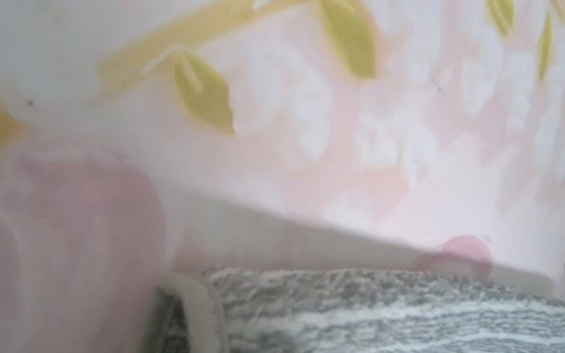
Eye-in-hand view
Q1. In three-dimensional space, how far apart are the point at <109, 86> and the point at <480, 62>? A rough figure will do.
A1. 141 millimetres

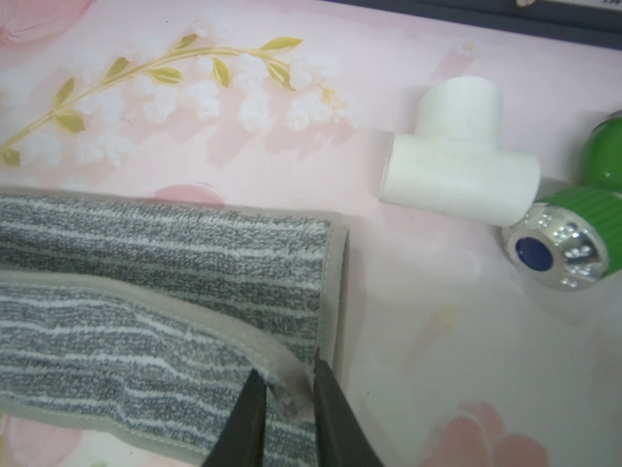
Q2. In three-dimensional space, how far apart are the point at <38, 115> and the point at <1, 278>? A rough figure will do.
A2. 132 millimetres

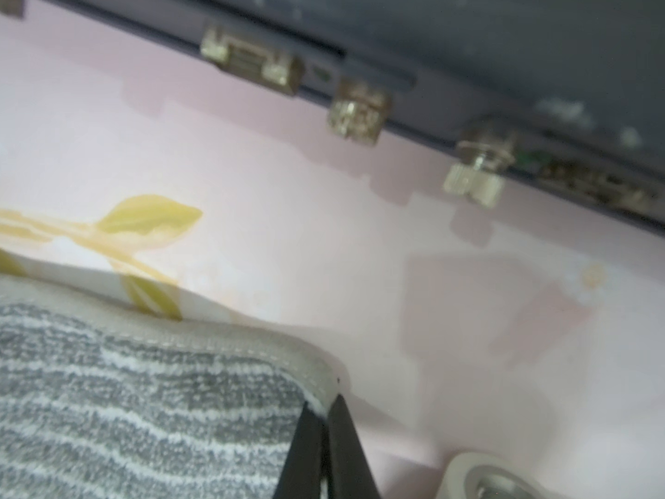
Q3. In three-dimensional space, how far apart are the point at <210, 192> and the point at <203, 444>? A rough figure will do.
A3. 73 millimetres

